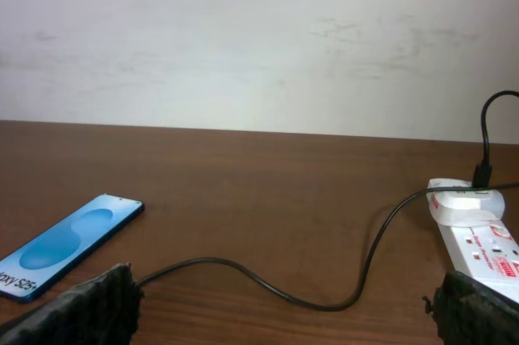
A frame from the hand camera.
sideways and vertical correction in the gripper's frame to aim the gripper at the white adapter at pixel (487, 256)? right: 188 mm / down: 132 mm
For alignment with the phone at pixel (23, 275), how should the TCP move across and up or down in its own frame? left: 257 mm / down: 151 mm
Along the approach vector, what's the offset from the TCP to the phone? 160 mm
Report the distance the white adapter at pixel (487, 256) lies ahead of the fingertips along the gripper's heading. 169 mm
